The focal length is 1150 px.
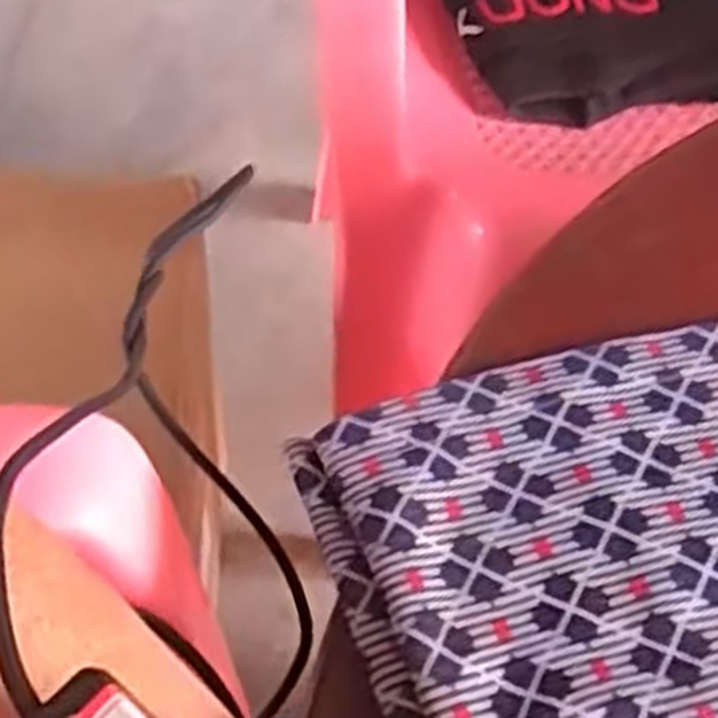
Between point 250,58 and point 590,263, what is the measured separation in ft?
2.846

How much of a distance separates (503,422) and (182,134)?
808mm

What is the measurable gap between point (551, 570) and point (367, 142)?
307 mm

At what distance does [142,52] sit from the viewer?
1.269 m

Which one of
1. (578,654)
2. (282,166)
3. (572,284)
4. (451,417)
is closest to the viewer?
(578,654)

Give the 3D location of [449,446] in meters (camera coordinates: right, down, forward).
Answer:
(0.030, 0.029, 0.391)

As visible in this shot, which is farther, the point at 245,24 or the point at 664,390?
the point at 245,24

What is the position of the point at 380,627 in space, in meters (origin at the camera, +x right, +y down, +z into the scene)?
(0.006, 0.081, 0.359)

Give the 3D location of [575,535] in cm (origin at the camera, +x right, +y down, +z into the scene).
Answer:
(7.0, 5.6, 37.9)

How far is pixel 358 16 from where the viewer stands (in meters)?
0.549

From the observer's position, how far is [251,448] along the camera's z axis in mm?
1006

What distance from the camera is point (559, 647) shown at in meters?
0.358

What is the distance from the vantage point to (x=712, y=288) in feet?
1.469

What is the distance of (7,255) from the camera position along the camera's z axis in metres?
0.632

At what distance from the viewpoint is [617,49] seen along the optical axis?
715mm

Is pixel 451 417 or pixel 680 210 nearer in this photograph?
pixel 451 417

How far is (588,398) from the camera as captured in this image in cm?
40.7

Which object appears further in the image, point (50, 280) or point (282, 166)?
point (282, 166)

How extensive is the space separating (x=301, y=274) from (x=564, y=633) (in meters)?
0.741

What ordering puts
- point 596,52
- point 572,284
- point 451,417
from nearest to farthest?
point 451,417, point 572,284, point 596,52

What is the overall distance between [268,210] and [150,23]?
31.2 cm

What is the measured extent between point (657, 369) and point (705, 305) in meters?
0.045

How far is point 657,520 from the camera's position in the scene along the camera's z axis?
38.3 cm
